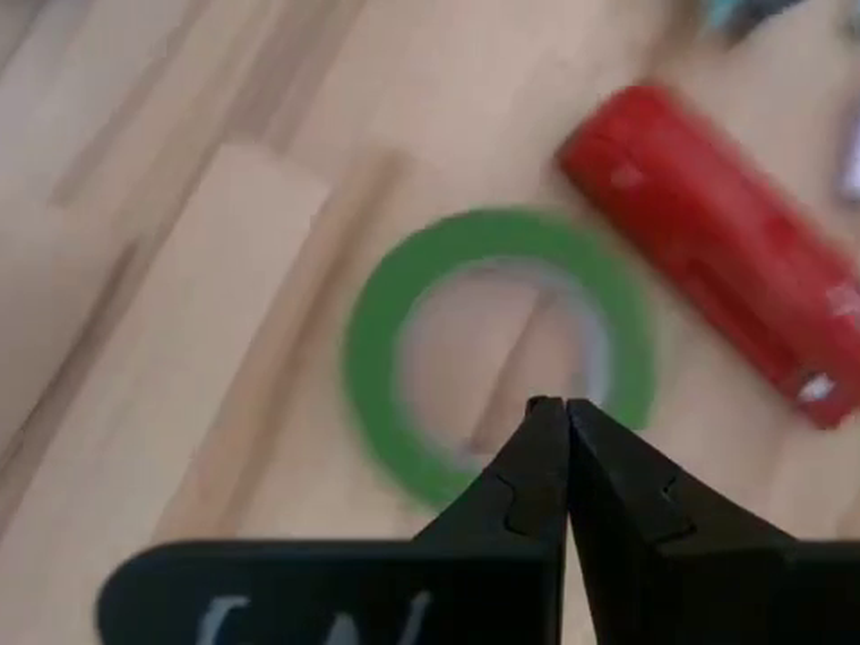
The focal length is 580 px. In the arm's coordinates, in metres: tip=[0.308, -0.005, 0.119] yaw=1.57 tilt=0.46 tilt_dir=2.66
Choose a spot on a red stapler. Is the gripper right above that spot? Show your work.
Red stapler: pixel (660, 169)
Where the gripper would land: (469, 392)
Offset right in the image ≈ 0.062 m
Offset up in the image ≈ 0.081 m
Image right, in the arm's axes = (cos(yaw), sin(yaw)) = (cos(1.57), sin(1.57)) = (0.001, 1.000)
Image up, in the arm's axes = (-sin(yaw), cos(yaw)) = (-1.000, 0.001)
Move = offset right · image right + offset up · image up = 0.062 · (0.001, 1.000) + 0.081 · (-1.000, 0.001) = (-0.081, 0.062) m
Target = tip + move = (0.308, -0.005) + (-0.081, 0.062) = (0.227, 0.057) m
Distance to move = √((-0.081)² + 0.062²) = 0.102 m
Lined up (within 0.02 m)? 0.102 ≥ 0.02, so no
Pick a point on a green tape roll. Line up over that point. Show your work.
Green tape roll: pixel (484, 235)
Where the gripper would land: (469, 392)
Offset right in the image ≈ 0.002 m
Offset up in the image ≈ 0.059 m
Image right, in the arm's axes = (cos(yaw), sin(yaw)) = (cos(1.57), sin(1.57)) = (0.001, 1.000)
Image up, in the arm's axes = (-sin(yaw), cos(yaw)) = (-1.000, 0.001)
Move = offset right · image right + offset up · image up = 0.002 · (0.001, 1.000) + 0.059 · (-1.000, 0.001) = (-0.059, 0.002) m
Target = tip + move = (0.308, -0.005) + (-0.059, 0.002) = (0.249, -0.003) m
Distance to move = √((-0.059)² + 0.002²) = 0.059 m
Lined up to begin with (within 0.02 m)? 0.059 ≥ 0.02, so no
